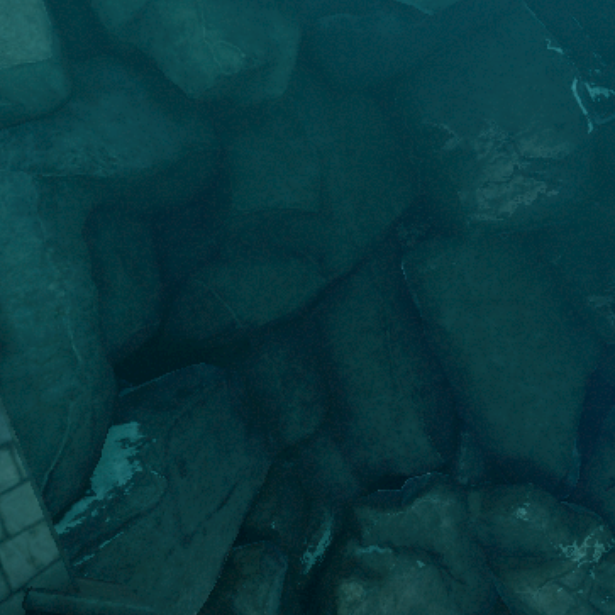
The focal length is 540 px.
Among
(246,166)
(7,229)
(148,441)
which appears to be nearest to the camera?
(7,229)

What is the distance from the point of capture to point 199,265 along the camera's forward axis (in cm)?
1030

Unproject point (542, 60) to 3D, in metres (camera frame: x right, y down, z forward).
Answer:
(4.87, -5.30, 12.12)

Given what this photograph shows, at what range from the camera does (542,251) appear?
12725mm

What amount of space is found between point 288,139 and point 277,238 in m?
1.91

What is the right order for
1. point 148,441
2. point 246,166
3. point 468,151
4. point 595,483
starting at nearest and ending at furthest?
point 148,441
point 246,166
point 468,151
point 595,483

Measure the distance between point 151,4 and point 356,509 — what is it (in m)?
10.6

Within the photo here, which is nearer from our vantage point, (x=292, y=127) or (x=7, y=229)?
(x=7, y=229)

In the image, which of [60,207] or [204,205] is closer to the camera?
[60,207]

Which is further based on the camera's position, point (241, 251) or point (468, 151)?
point (468, 151)

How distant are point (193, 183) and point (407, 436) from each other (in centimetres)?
720

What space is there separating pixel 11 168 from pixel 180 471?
5.44m

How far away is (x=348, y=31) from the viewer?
9301 mm

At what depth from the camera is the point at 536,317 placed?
12.5 meters

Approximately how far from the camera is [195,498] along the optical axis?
29.3 ft

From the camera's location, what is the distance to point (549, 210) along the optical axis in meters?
12.0

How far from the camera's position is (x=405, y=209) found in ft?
39.0

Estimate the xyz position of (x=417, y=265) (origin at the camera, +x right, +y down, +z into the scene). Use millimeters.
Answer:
(2233, -949, 12031)

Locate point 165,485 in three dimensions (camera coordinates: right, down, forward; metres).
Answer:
(-2.25, 2.73, 8.33)

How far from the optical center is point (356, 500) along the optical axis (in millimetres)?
12607

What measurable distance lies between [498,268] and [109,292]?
8462 mm

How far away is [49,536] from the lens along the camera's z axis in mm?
4191

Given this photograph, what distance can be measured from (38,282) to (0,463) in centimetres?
214
